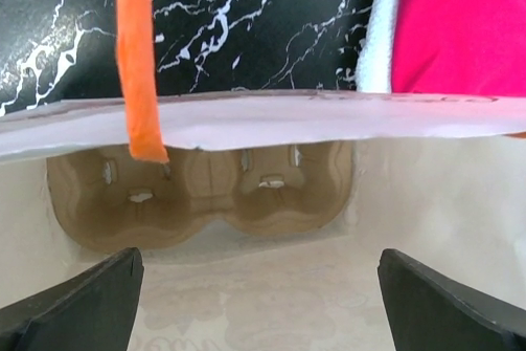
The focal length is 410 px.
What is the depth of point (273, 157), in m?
0.346
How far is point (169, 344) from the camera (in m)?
0.207
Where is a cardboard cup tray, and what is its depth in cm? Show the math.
Pixel: (203, 194)
Endpoints: (53, 205), (353, 173)
Apparent size = sqrt((353 - 53)**2 + (205 - 173)**2) = 302 px
Actual size ~ 21.9 cm
Depth = focal length * actual size / apparent size = 410 * 21.9 / 302 = 29.7 cm
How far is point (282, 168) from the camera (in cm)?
35.0
